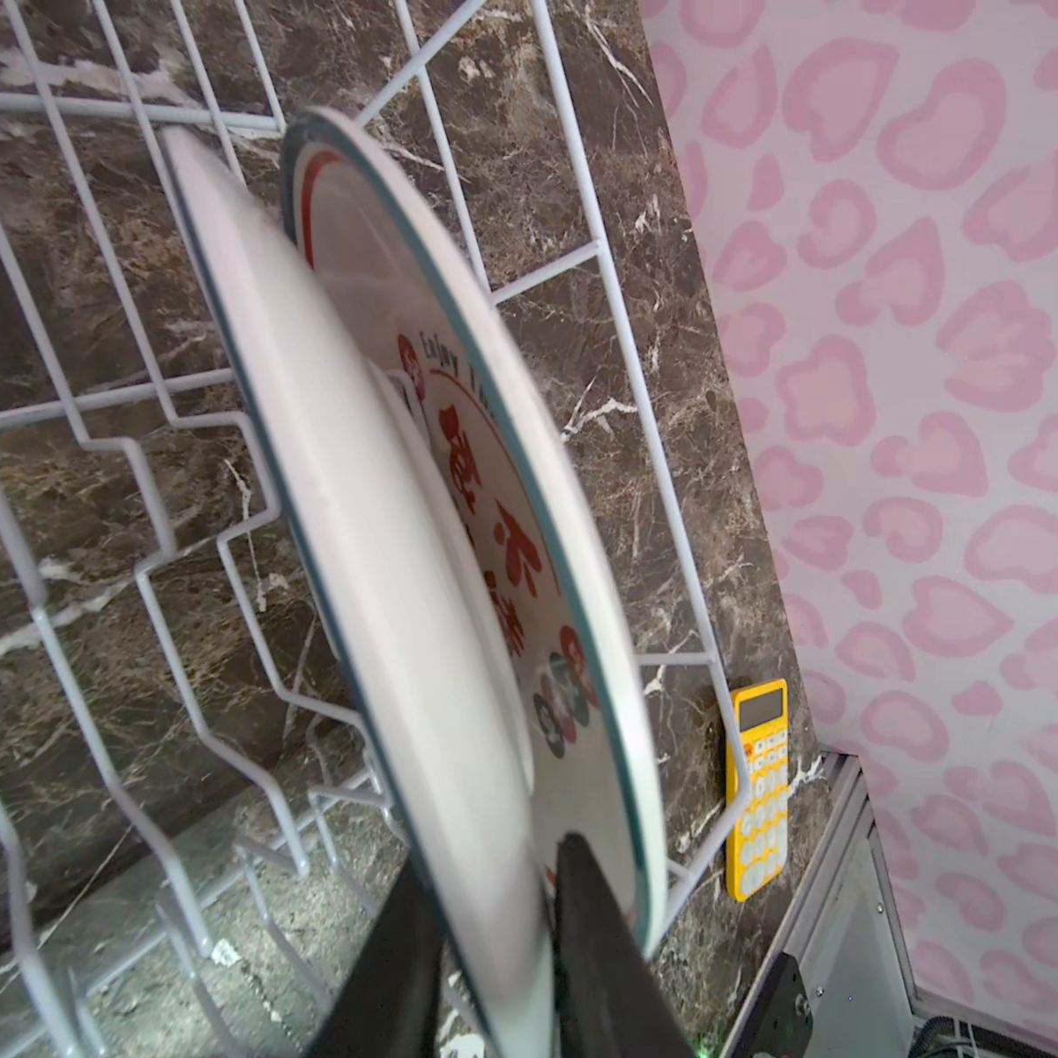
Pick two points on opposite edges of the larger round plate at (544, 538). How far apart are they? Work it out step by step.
True size ≈ 12.6 cm
Edges: (333, 112), (661, 919)
Size in the image = √((661 - 333)² + (919 - 112)²) = 871 px
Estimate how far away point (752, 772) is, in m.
0.434
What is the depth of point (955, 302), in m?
0.445
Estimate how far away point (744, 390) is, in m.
0.568
